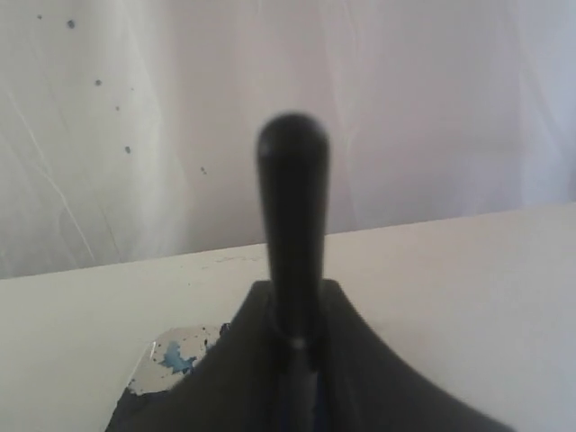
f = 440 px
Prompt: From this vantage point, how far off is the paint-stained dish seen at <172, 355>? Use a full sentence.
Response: From the viewpoint of this photo, the paint-stained dish seen at <172, 355> is 45.5 cm away.

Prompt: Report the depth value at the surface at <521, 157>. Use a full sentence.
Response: The distance from the camera to the surface at <521, 157> is 63.7 cm.

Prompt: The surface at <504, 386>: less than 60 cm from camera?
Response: Yes.

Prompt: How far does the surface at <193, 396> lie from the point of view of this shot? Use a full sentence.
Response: The picture puts the surface at <193, 396> at a depth of 6.9 cm.

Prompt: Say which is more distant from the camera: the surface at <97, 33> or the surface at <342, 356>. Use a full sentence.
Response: Of the surface at <97, 33> and the surface at <342, 356>, the more remote from the camera is the surface at <97, 33>.

